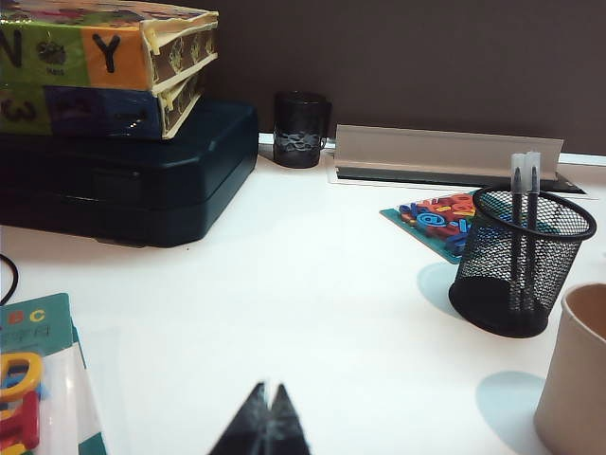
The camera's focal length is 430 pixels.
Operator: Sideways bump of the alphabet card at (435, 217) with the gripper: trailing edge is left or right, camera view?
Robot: left
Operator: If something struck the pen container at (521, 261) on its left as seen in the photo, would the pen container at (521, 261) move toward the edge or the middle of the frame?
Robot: the edge
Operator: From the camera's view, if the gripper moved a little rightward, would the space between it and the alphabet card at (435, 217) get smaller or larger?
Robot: smaller
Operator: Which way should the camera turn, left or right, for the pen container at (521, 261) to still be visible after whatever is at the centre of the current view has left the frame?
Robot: right
